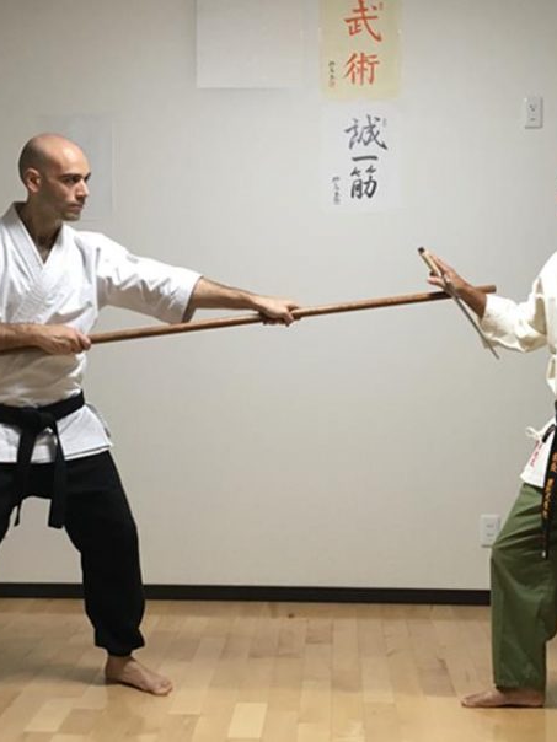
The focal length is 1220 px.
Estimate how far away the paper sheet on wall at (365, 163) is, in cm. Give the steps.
Edges: (361, 103), (361, 210)
True size ≈ 38.4 cm
Apparent size = 210 - 103 = 107 px
Distance from the camera = focal length * true size / apparent size = 1220 * 38.4 / 107 = 437.8 cm
